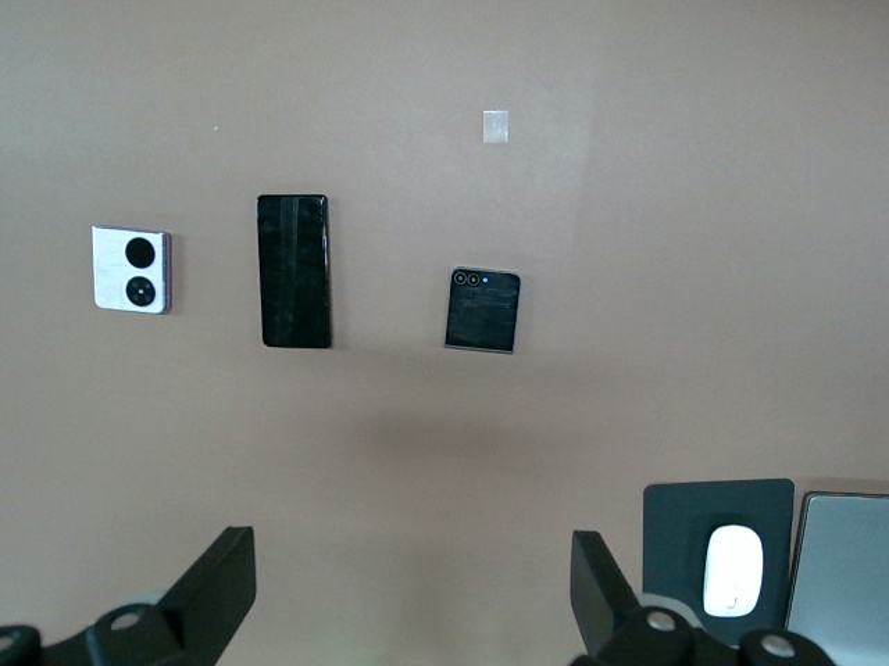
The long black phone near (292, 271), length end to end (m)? 0.156
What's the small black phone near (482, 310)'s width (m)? 0.071
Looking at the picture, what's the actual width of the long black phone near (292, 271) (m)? 0.073
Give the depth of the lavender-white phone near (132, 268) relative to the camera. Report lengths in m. 0.554
